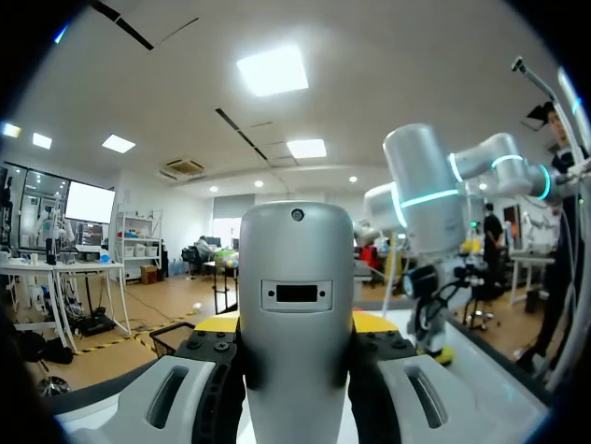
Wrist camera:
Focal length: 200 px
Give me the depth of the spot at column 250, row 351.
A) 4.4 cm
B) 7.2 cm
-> B) 7.2 cm
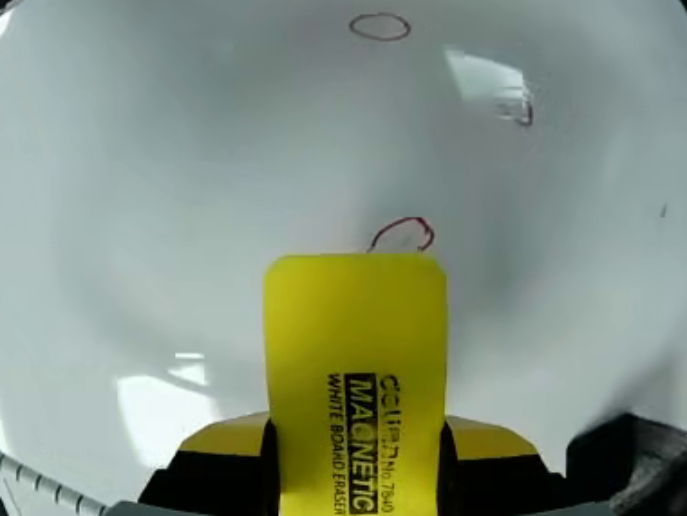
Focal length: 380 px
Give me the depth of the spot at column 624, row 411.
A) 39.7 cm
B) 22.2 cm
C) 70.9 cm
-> B) 22.2 cm
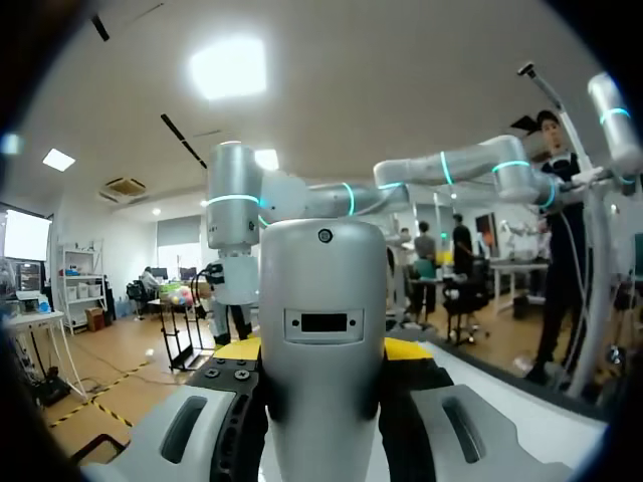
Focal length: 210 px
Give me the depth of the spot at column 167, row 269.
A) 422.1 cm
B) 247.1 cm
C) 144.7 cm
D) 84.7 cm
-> A) 422.1 cm
